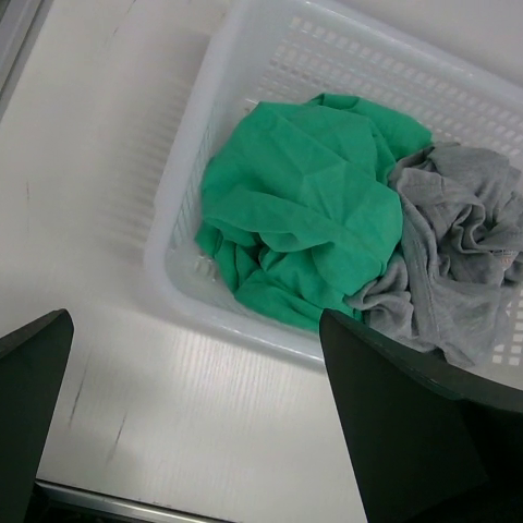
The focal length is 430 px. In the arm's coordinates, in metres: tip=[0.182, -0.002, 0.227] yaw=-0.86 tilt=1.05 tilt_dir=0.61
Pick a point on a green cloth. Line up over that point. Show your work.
Green cloth: pixel (302, 226)
Where the gripper would land: (153, 329)
Error right in the image ~ 0.089 m
Error up in the image ~ 0.065 m
Image right, in the arm's axes = (cos(yaw), sin(yaw)) = (cos(-0.86), sin(-0.86)) = (0.652, -0.758)
Image up, in the arm's axes = (-sin(yaw), cos(yaw)) = (0.758, 0.652)
Move = error right * image right + error up * image up = 0.089 * (0.652, -0.758) + 0.065 * (0.758, 0.652) = (0.107, -0.025) m
Target = tip + move = (0.182, -0.002) + (0.107, -0.025) = (0.289, -0.027) m
Length of the move = sqrt(0.107**2 + (-0.025)**2) = 0.110 m
Lined up before the move (within 0.02 m)? 0.110 >= 0.02, so no
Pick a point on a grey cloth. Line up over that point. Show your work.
Grey cloth: pixel (474, 236)
Where the gripper would land: (153, 329)
Error right in the image ~ 0.246 m
Error up in the image ~ 0.071 m
Image right, in the arm's axes = (cos(yaw), sin(yaw)) = (cos(-0.86), sin(-0.86)) = (0.652, -0.758)
Image up, in the arm's axes = (-sin(yaw), cos(yaw)) = (0.758, 0.652)
Move = error right * image right + error up * image up = 0.246 * (0.652, -0.758) + 0.071 * (0.758, 0.652) = (0.214, -0.140) m
Target = tip + move = (0.182, -0.002) + (0.214, -0.140) = (0.396, -0.142) m
Length of the move = sqrt(0.214**2 + (-0.140)**2) = 0.256 m
Lined up before the move (within 0.02 m)? 0.256 >= 0.02, so no
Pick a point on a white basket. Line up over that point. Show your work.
White basket: pixel (282, 49)
Where the gripper would land: (153, 329)
Error right in the image ~ 0.100 m
Error up in the image ~ 0.232 m
Image right, in the arm's axes = (cos(yaw), sin(yaw)) = (cos(-0.86), sin(-0.86)) = (0.652, -0.758)
Image up, in the arm's axes = (-sin(yaw), cos(yaw)) = (0.758, 0.652)
Move = error right * image right + error up * image up = 0.100 * (0.652, -0.758) + 0.232 * (0.758, 0.652) = (0.241, 0.075) m
Target = tip + move = (0.182, -0.002) + (0.241, 0.075) = (0.423, 0.073) m
Length of the move = sqrt(0.241**2 + 0.075**2) = 0.252 m
Lined up before the move (within 0.02 m)? 0.252 >= 0.02, so no
